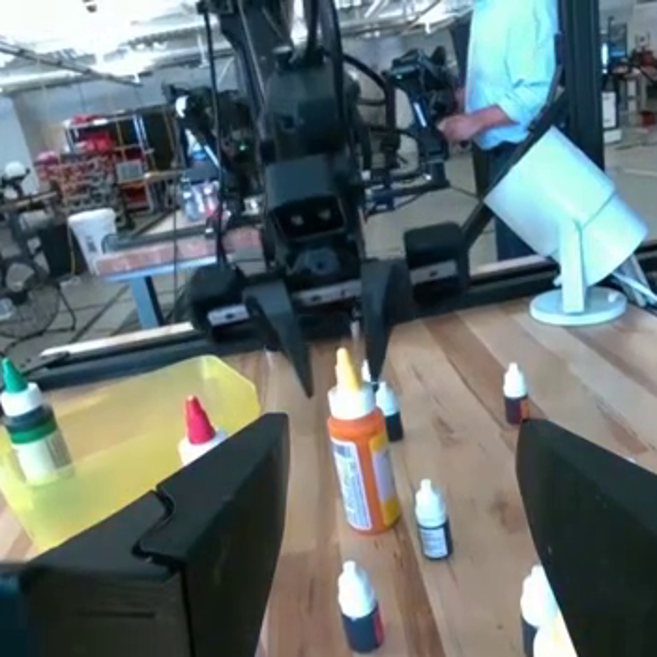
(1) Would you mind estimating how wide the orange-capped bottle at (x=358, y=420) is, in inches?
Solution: 1.4 in
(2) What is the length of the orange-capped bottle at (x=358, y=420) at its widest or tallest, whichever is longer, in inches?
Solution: 4.7 in
